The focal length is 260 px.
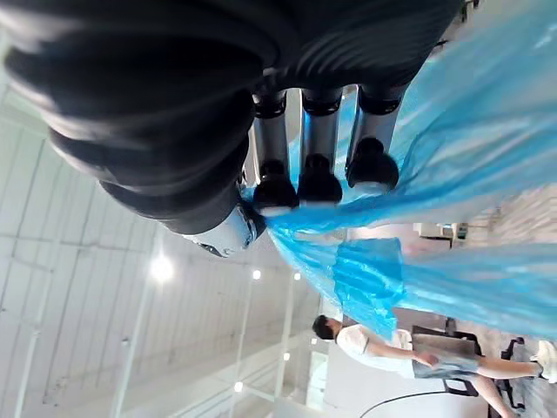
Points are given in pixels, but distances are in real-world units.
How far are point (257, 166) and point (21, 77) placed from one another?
3.38 inches

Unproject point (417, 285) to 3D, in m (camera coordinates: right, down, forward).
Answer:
(0.078, 0.036, 0.140)

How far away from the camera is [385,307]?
14.4 cm

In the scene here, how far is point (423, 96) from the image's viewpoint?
0.139 metres

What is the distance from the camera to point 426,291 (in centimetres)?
13.9

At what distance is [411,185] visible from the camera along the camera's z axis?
133 millimetres

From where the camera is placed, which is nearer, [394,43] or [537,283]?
[394,43]

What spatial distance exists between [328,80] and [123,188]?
61mm

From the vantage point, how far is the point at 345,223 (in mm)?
132

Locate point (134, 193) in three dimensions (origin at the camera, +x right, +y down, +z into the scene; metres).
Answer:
(-0.035, -0.006, 0.068)

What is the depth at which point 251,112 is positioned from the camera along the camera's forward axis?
0.215 feet

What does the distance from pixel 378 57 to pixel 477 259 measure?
0.438 ft

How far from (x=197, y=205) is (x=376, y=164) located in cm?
7.6

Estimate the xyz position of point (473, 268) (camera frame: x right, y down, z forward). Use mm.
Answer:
(109, 27, 142)

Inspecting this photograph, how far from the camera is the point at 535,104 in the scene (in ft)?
0.415

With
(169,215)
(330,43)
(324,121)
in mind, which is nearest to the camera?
(330,43)

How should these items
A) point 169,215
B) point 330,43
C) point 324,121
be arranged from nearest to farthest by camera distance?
1. point 330,43
2. point 169,215
3. point 324,121

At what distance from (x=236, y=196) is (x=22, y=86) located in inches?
2.70

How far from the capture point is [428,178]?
5.18 inches

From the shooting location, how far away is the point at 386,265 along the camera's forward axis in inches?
5.51

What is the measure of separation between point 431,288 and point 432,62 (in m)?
0.121

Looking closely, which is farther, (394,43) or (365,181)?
(365,181)

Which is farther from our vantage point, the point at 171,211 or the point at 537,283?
the point at 537,283
